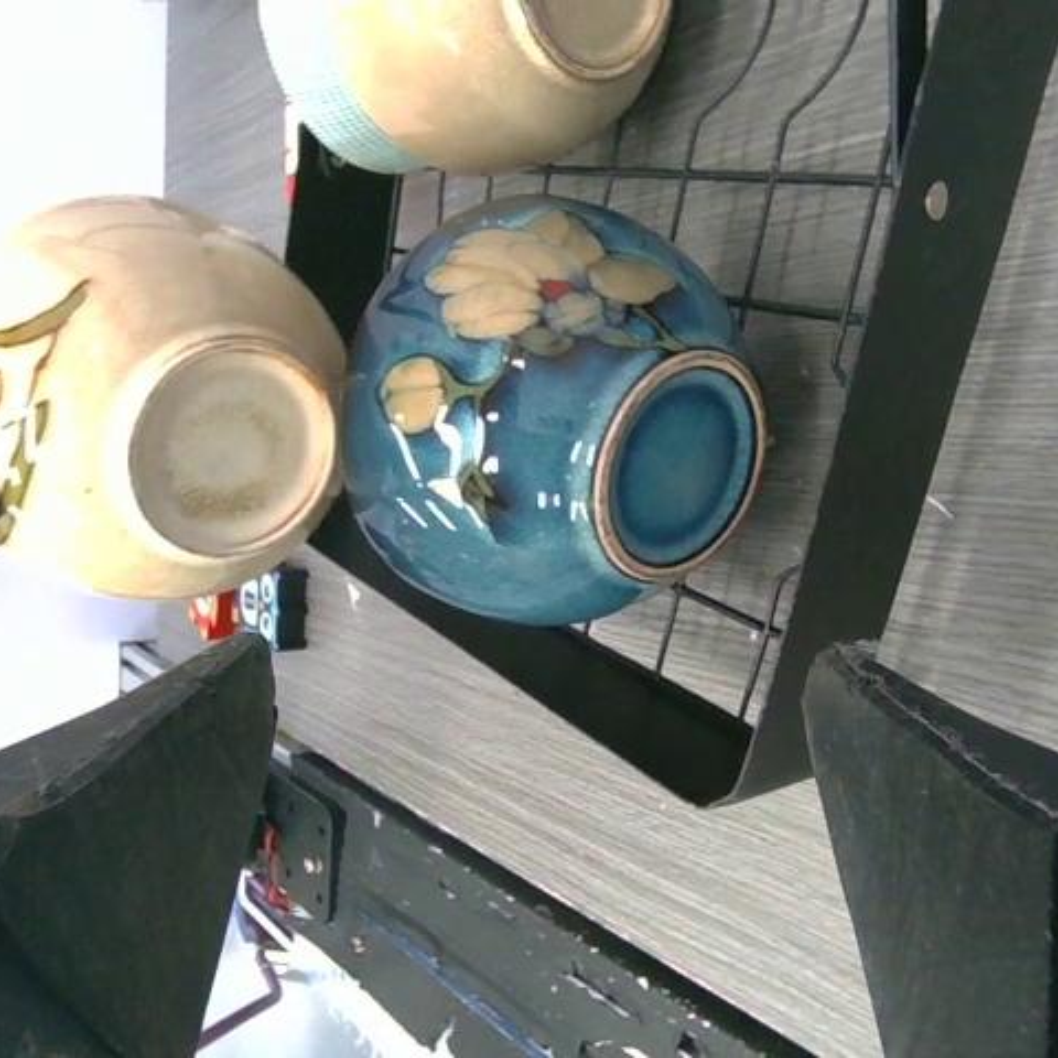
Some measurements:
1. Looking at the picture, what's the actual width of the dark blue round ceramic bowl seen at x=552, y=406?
It's about 10.9 centimetres across.
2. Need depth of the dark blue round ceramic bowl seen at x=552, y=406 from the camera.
The camera is 21.9 centimetres from the dark blue round ceramic bowl seen at x=552, y=406.
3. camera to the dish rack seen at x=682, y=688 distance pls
Maybe 30.7 centimetres.
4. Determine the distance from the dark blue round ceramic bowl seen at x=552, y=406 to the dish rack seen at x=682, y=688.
It's about 12.5 centimetres.
